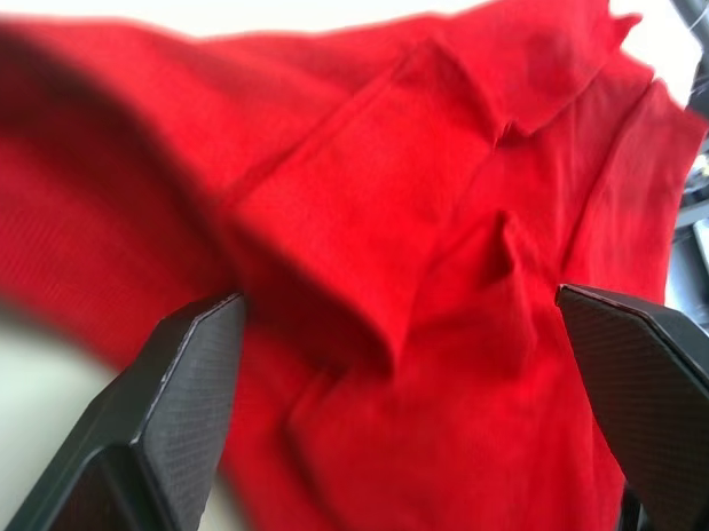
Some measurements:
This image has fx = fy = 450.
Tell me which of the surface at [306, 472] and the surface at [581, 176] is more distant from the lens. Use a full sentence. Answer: Of the surface at [306, 472] and the surface at [581, 176], the more distant from the viewpoint is the surface at [581, 176].
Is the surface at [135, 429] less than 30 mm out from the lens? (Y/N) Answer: N.
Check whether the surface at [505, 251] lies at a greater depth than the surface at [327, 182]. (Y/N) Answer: Y.
